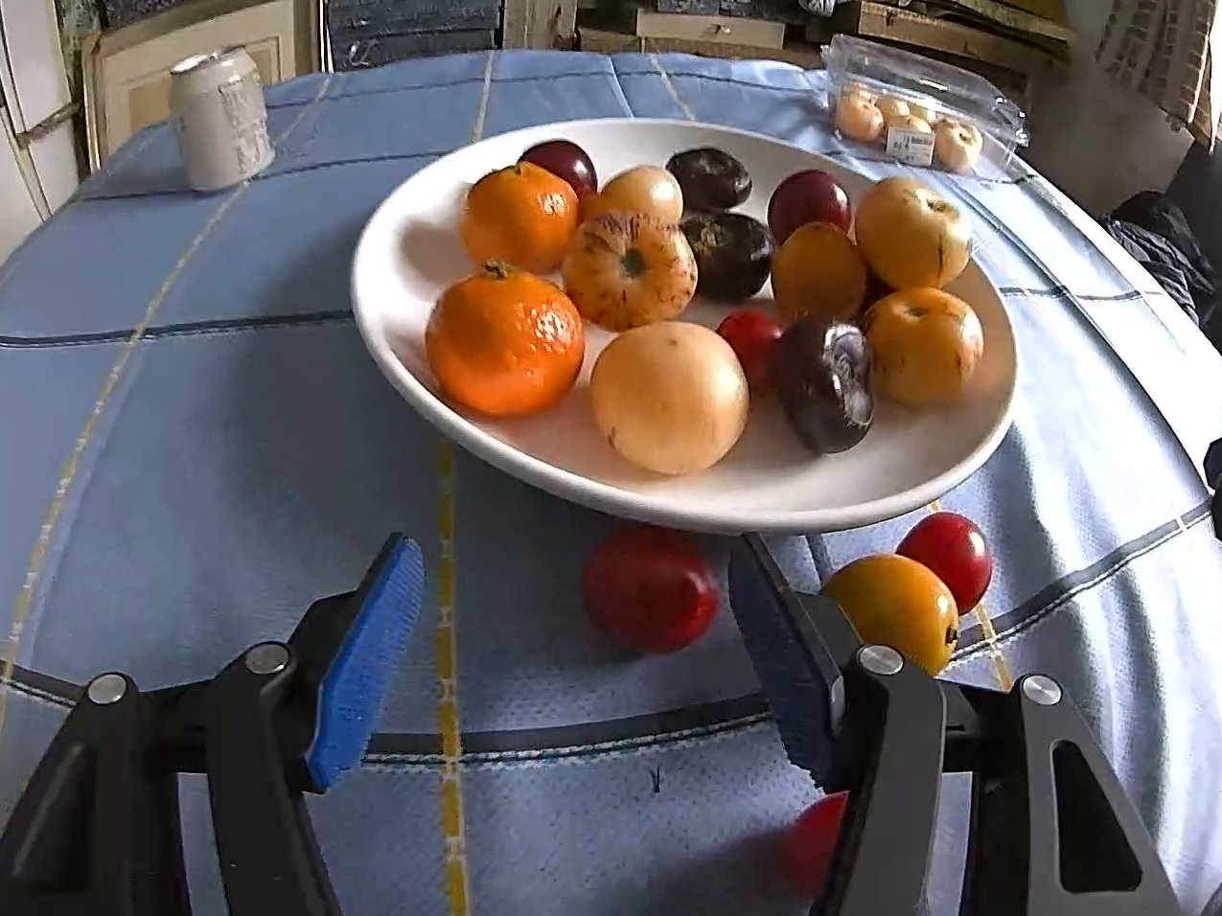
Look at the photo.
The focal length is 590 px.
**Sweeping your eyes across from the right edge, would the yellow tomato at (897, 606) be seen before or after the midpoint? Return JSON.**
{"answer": "before"}

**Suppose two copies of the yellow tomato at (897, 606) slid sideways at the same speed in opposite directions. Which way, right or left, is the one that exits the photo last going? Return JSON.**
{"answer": "left"}

